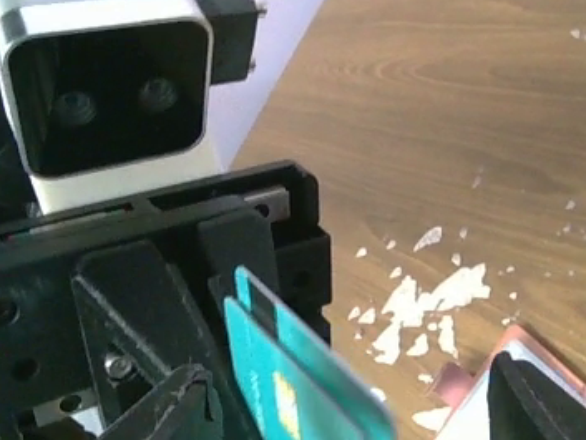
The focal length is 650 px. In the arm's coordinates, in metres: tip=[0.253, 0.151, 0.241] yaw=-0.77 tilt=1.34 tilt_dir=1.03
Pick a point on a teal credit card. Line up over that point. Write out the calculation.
Teal credit card: pixel (326, 414)
Where the gripper would land: (356, 396)
Error right in the image ≈ -0.006 m
Error up in the image ≈ -0.001 m
Image right, in the arm's axes = (cos(yaw), sin(yaw)) = (cos(-0.77), sin(-0.77)) = (0.718, -0.696)
Image up, in the arm's axes = (-sin(yaw), cos(yaw)) = (0.696, 0.718)
Move = error right × image right + error up × image up = -0.006 × (0.718, -0.696) + (-0.001) × (0.696, 0.718) = (-0.005, 0.003) m
Goal = tip + move = (0.253, 0.151) + (-0.005, 0.003) = (0.248, 0.154) m
Distance to move = √((-0.005)² + 0.003²) = 0.006 m
Already lined up (within 0.02 m)? 0.006 < 0.02, so yes
